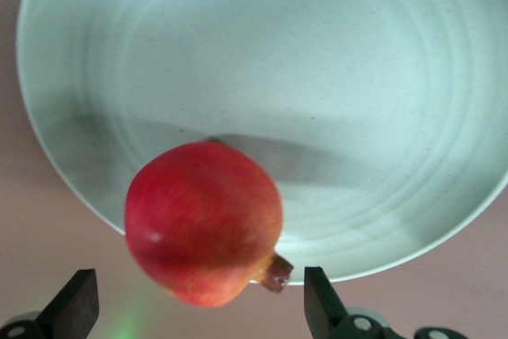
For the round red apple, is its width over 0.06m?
Yes.
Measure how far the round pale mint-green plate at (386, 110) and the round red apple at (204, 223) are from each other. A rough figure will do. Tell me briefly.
Around 0.10m, point to point.
